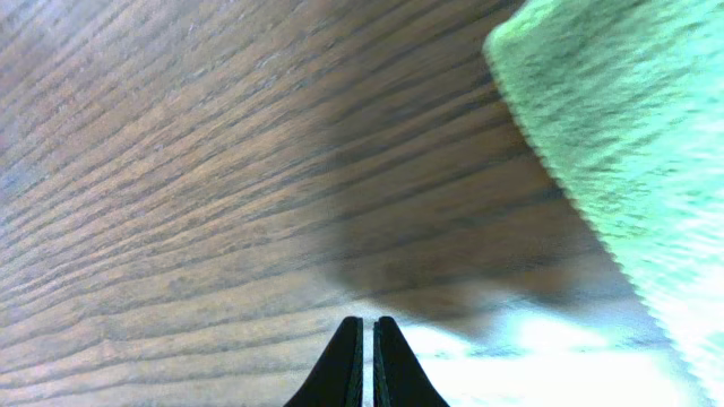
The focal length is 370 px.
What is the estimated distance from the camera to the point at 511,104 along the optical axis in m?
0.086

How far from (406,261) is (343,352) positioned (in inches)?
1.43

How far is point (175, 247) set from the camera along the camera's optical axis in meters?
0.130

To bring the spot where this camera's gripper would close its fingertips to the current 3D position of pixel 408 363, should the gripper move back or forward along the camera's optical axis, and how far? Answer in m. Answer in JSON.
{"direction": "back", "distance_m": 0.028}

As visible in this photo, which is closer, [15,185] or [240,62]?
[240,62]

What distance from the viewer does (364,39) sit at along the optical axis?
0.094 m

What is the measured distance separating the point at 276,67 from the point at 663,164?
97mm

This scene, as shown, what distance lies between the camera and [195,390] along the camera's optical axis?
0.141 metres

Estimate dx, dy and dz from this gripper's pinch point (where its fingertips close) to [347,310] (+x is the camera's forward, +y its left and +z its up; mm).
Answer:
(16, 4, 1)

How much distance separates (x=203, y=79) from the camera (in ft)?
0.370

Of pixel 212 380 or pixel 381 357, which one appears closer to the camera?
pixel 381 357

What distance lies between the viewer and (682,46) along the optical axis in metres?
0.072

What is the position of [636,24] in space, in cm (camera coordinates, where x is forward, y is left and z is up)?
(7.4, -5.5, 3.7)

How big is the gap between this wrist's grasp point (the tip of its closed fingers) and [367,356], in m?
0.021

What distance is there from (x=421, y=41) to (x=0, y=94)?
16.9cm

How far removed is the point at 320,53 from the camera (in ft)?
0.324

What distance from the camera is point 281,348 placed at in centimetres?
12.3

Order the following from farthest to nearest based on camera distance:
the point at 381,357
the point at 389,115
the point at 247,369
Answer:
the point at 247,369 → the point at 389,115 → the point at 381,357

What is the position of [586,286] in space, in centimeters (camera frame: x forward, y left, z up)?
(8.8, -5.3, -2.0)

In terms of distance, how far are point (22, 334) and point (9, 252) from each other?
41 millimetres

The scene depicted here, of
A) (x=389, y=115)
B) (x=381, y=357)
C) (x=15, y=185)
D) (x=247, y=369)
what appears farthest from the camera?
(x=15, y=185)

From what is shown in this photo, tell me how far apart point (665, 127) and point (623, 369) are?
0.058 metres

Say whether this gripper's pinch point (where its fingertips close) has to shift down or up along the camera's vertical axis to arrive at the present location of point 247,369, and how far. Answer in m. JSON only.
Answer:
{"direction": "down", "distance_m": 0.025}

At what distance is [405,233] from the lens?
101mm

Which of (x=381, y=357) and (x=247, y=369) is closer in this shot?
(x=381, y=357)

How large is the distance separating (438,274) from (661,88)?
0.211 feet

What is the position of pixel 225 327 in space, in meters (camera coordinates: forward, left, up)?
(0.129, 0.049, -0.044)
